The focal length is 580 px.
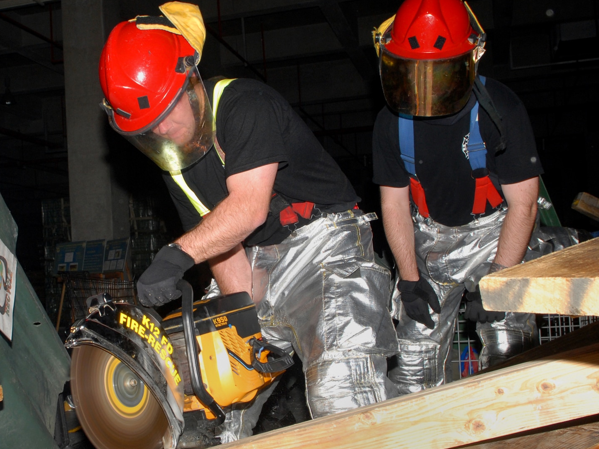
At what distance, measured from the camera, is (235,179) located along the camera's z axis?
76.8 inches

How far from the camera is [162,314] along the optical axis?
606cm

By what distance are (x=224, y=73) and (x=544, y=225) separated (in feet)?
25.5

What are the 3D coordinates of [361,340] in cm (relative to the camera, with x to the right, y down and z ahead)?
(21, 40, 203)

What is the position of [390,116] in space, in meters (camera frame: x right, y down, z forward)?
(0.43, -0.52, 2.82)

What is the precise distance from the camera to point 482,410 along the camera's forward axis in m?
1.13

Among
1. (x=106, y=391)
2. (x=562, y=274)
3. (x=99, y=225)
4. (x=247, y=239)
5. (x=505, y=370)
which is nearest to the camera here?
(x=562, y=274)

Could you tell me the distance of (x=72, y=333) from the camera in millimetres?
1763

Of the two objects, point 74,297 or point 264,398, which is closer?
point 264,398

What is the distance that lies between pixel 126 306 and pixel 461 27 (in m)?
1.82

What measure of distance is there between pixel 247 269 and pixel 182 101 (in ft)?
2.63

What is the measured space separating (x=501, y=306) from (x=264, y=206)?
4.02 feet

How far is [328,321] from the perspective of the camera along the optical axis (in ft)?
6.78

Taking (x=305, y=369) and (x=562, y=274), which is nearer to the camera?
(x=562, y=274)

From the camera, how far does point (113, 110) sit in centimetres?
210

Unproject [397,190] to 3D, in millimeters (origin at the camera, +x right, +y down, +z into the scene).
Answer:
(480, -167, 2900)

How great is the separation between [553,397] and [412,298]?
71.3 inches

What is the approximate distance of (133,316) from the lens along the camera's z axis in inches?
69.5

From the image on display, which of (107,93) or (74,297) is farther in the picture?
(74,297)

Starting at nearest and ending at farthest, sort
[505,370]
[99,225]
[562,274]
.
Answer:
[562,274]
[505,370]
[99,225]

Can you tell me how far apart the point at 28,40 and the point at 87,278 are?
4.54 m

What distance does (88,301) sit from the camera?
1920 mm

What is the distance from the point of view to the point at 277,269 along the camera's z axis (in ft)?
7.56
